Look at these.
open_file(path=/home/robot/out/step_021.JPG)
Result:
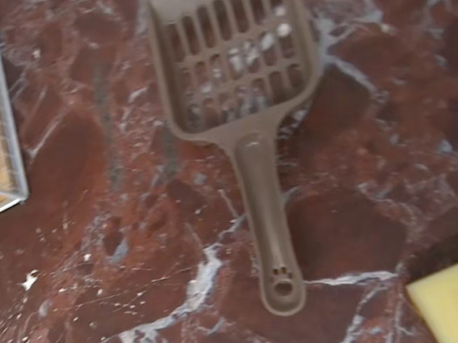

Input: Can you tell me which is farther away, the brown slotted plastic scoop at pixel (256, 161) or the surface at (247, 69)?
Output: the surface at (247, 69)
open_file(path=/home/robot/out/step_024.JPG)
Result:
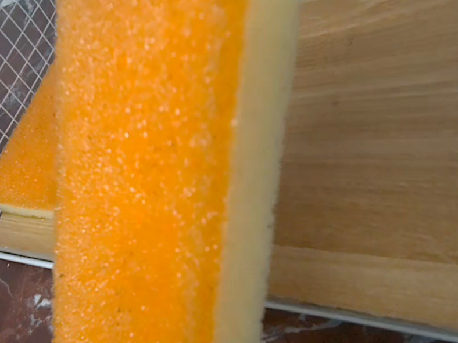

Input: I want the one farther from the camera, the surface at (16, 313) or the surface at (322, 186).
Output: the surface at (16, 313)
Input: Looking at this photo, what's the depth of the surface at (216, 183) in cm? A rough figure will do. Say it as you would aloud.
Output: eight centimetres
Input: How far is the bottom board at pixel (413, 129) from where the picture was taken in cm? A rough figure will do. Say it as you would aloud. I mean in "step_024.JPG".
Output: nineteen centimetres
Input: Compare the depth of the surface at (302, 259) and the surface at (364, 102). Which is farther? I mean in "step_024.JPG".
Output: the surface at (364, 102)
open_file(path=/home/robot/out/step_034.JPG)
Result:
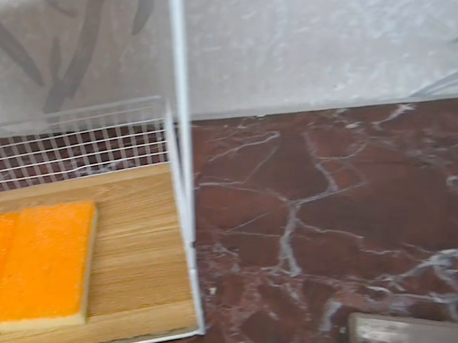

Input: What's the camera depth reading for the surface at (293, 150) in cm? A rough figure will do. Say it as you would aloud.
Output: forty-five centimetres
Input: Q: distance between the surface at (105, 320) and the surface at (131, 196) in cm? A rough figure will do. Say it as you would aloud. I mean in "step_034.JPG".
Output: thirteen centimetres
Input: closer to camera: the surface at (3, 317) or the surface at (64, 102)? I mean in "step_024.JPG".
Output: the surface at (64, 102)
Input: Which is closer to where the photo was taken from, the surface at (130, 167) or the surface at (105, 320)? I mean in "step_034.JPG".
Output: the surface at (105, 320)
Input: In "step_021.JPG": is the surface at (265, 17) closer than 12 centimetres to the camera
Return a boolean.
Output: false
